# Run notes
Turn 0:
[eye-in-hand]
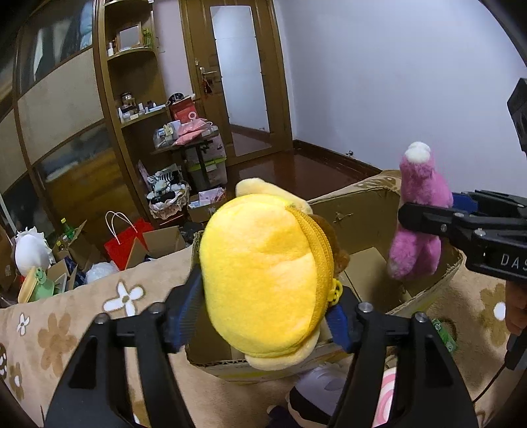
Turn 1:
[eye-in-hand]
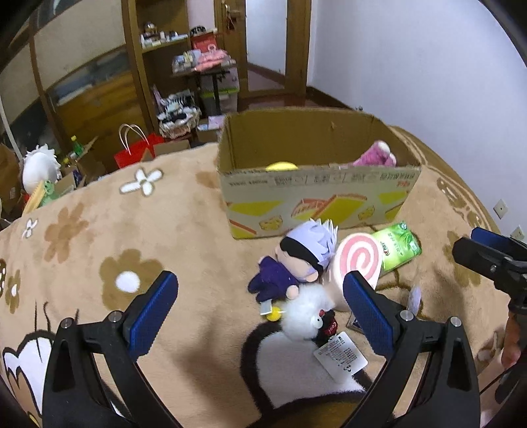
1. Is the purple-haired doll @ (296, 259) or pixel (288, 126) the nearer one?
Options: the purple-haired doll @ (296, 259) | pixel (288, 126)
the purple-haired doll @ (296, 259)
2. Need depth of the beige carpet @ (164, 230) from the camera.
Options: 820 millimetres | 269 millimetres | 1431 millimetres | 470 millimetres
269 millimetres
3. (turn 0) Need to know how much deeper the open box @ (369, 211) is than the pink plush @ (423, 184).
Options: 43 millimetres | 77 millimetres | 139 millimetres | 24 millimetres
139 millimetres
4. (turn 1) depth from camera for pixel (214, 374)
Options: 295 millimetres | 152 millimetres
152 millimetres
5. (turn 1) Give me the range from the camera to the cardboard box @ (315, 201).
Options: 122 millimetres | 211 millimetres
211 millimetres
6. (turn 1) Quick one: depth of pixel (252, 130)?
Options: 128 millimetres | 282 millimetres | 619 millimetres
282 millimetres
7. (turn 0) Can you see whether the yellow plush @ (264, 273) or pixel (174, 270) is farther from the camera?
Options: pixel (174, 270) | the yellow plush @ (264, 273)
pixel (174, 270)
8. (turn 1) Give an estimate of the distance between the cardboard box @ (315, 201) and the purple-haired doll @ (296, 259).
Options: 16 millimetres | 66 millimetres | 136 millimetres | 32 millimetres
66 millimetres
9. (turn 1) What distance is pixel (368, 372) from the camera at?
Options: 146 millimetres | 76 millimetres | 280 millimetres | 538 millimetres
146 millimetres
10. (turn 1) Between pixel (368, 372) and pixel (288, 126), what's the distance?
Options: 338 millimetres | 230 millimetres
338 millimetres
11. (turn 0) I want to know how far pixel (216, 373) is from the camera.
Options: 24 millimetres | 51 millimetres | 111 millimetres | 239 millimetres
111 millimetres
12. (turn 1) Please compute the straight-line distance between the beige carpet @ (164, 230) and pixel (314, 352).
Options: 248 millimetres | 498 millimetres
248 millimetres
